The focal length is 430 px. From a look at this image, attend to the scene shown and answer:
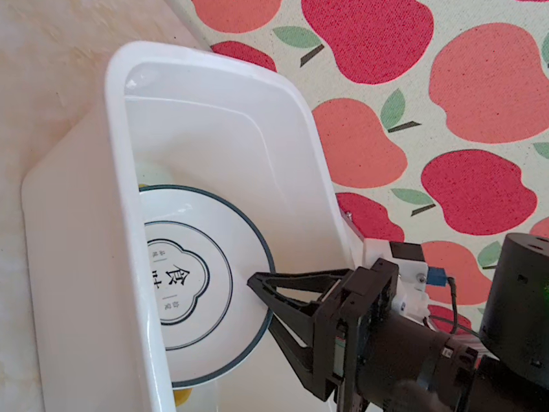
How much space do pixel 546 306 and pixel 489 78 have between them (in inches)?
18.38

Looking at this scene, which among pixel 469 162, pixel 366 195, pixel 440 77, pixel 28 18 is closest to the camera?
pixel 28 18

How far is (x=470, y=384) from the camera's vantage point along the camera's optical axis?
0.260 metres

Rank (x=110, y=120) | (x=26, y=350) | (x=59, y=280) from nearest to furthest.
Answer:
1. (x=110, y=120)
2. (x=59, y=280)
3. (x=26, y=350)

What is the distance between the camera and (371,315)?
0.937 ft

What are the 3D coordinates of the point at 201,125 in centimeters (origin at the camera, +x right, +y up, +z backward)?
(-6.7, 6.8, -38.1)

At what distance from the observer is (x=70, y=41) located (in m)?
0.418

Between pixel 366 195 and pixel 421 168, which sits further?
pixel 366 195

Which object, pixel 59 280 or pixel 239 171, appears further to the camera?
pixel 239 171

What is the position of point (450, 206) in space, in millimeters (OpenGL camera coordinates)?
(281, 4, -807)

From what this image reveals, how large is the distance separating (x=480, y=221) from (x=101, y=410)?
0.708 metres

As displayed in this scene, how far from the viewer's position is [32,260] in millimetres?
332

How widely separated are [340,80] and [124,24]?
326mm

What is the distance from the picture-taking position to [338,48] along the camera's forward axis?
624 mm

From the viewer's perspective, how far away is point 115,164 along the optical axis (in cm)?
23.1

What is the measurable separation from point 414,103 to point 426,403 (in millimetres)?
624

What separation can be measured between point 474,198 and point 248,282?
1.843ft

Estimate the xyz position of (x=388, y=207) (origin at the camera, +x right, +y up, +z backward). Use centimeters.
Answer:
(18.9, 0.2, -83.3)

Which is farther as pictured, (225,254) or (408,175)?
(408,175)

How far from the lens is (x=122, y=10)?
48.8 cm

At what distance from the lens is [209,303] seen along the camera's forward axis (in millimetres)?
351

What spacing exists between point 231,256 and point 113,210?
139mm

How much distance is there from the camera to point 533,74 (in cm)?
61.8
